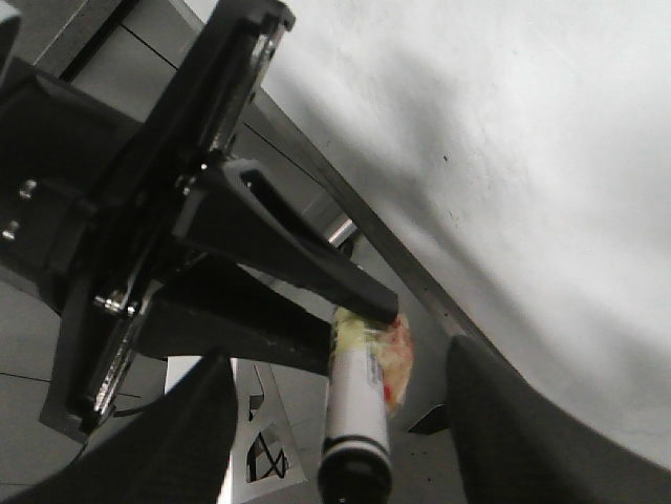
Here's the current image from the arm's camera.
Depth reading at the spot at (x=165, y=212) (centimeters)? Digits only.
15.9

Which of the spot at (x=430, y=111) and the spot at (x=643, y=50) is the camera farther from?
spot at (x=430, y=111)

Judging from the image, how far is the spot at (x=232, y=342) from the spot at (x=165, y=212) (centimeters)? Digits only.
4.8

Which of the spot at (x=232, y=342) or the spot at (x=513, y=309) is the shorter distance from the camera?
spot at (x=232, y=342)

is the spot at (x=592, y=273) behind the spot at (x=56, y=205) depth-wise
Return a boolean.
True

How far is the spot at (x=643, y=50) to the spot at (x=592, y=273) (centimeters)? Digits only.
7.5

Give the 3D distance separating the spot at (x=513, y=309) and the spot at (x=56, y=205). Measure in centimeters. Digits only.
18.3

